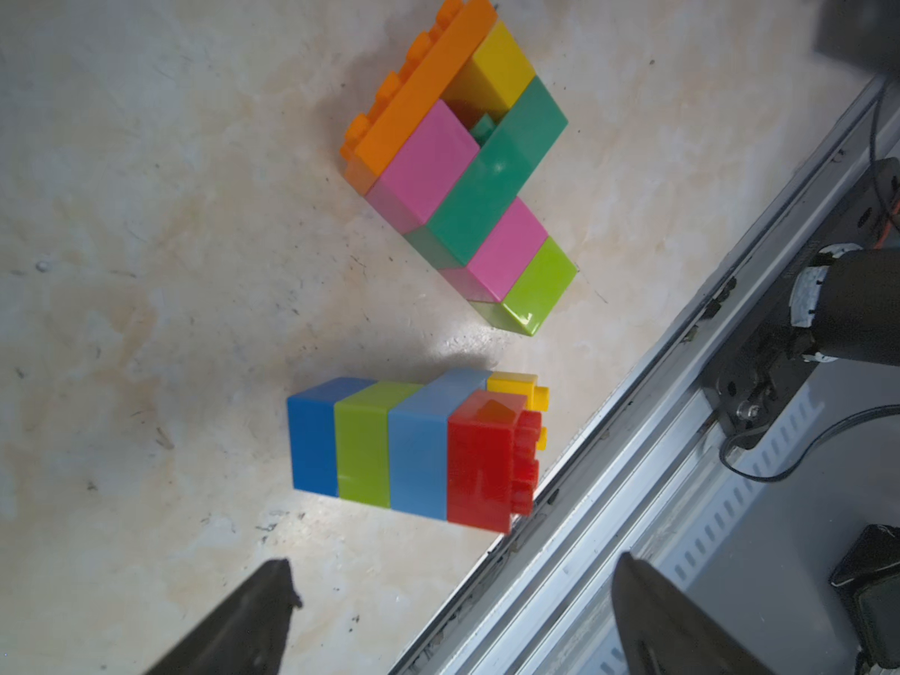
Please give the horizontal and the vertical move that line up the jaws with the long orange lego brick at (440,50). Give it in meters. No need to be exact. Number only. Positive means right and up.
Answer:
[+0.00, +0.11]
Depth of the long orange lego brick from the viewer, in meters? No need to be exact. Number only.
Answer:
0.11
